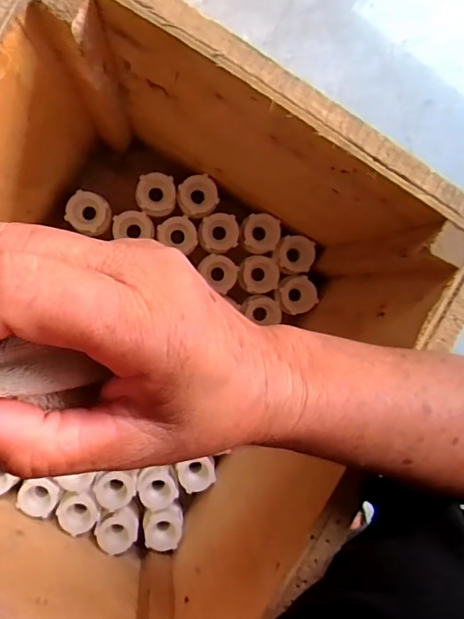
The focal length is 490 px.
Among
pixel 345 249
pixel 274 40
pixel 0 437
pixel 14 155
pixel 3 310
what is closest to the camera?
pixel 3 310

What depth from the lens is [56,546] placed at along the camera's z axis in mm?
438

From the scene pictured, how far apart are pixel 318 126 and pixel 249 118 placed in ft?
0.19

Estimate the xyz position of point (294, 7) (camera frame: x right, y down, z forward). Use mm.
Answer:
(70, -337, 541)

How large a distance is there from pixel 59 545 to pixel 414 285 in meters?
0.38

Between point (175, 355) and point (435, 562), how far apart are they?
152 mm

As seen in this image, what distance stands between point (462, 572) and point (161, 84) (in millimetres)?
318

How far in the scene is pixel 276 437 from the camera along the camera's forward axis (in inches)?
7.44

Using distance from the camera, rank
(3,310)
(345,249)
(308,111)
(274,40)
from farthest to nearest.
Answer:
1. (274,40)
2. (345,249)
3. (308,111)
4. (3,310)

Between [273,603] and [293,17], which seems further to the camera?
[293,17]

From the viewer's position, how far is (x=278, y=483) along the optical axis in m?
0.35

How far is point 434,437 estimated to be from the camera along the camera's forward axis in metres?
0.22

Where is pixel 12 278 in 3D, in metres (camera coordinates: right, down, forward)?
(-0.053, -0.008, 0.118)

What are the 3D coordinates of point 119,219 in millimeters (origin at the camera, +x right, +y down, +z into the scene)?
(-107, -85, 459)

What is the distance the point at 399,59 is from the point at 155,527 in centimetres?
58.3

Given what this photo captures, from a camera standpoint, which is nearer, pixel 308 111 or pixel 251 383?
pixel 251 383

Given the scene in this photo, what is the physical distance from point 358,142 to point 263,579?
10.38 inches

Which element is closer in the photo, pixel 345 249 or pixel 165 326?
pixel 165 326

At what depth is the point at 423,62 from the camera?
0.57 m

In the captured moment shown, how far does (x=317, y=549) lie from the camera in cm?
27.9

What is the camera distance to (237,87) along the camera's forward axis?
0.27m

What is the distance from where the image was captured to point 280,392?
0.603ft

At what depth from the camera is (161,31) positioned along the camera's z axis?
25.7 centimetres
